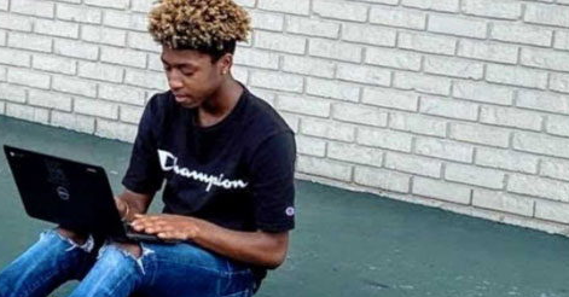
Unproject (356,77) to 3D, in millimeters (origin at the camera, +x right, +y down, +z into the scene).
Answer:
(353, -344, 7069)

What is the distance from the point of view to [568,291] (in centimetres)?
568

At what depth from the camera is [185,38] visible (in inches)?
171

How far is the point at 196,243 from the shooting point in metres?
4.46

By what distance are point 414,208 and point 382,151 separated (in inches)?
13.2

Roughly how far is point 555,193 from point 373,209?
835mm

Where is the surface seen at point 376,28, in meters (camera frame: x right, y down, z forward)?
(0.44, -0.58, 7.00)

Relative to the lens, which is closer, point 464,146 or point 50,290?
point 50,290

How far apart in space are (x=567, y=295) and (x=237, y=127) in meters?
1.78

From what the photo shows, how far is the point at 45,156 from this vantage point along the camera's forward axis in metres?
4.24

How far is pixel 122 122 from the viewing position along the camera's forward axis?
25.6 ft

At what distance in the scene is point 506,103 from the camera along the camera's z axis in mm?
6715

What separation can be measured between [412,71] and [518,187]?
75 cm

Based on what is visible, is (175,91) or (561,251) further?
(561,251)

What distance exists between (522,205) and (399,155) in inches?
26.0

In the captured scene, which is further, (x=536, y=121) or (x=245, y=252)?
(x=536, y=121)

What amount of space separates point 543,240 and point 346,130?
116cm

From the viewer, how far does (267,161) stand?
4.44m

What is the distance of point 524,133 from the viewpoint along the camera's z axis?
21.9ft

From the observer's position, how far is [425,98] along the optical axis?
6900 mm

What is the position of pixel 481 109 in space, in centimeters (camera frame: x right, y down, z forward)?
(92, -18, 677)
